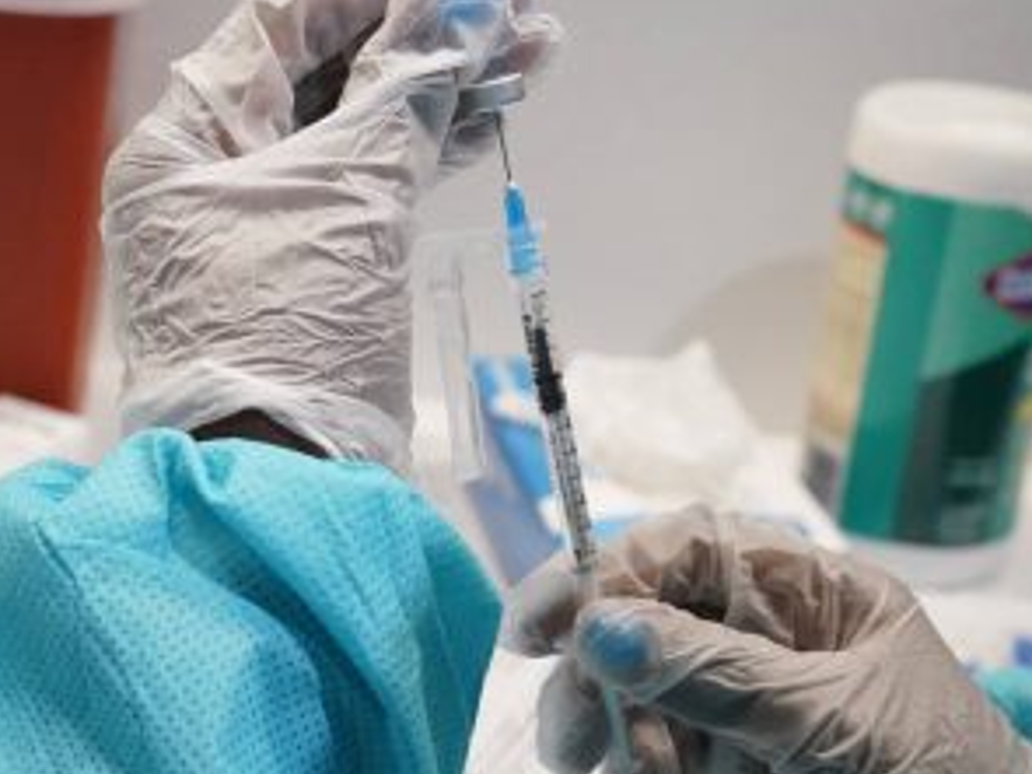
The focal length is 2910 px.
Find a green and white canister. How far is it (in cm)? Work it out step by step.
Location: (942, 320)
Edges: (907, 579), (974, 85)
Size in the image = √((974 − 907)² + (579 − 85)²) = 499 px
Actual size ≈ 20.4 cm
Depth = focal length × actual size ÷ size in the image = 2910 × 20.4 ÷ 499 = 119.0 cm
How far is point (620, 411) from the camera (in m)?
1.215
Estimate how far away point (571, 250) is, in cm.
129.2
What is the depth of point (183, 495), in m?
0.799
